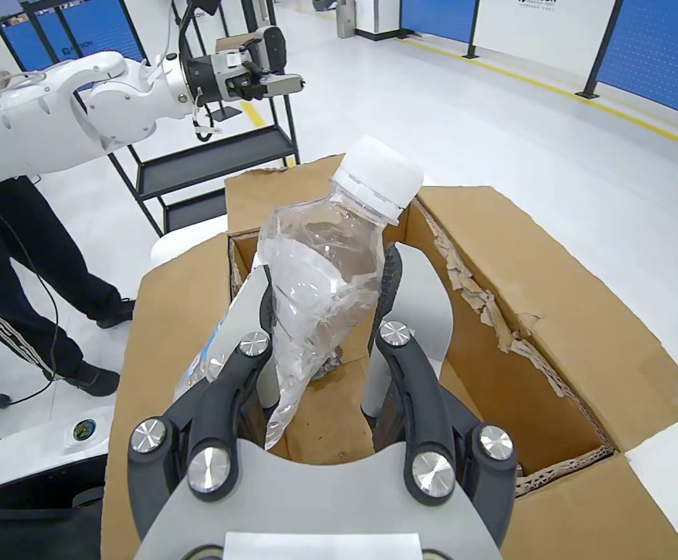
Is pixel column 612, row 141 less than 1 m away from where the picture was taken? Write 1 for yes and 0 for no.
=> 0
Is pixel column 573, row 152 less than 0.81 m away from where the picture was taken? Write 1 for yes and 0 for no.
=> 0
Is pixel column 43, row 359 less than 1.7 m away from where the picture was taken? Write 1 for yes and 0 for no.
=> 1
